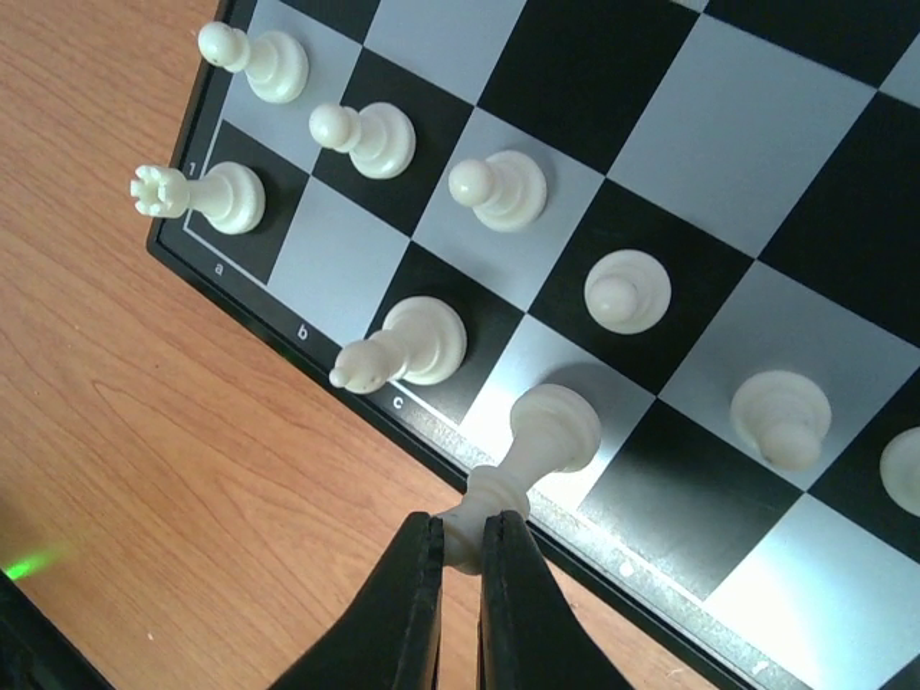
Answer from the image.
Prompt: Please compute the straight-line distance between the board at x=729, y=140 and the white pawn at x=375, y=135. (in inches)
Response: 2.7in

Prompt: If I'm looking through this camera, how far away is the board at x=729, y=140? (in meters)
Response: 0.100m

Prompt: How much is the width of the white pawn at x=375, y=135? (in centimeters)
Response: 1.3cm

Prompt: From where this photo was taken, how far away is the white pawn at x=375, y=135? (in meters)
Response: 0.116m

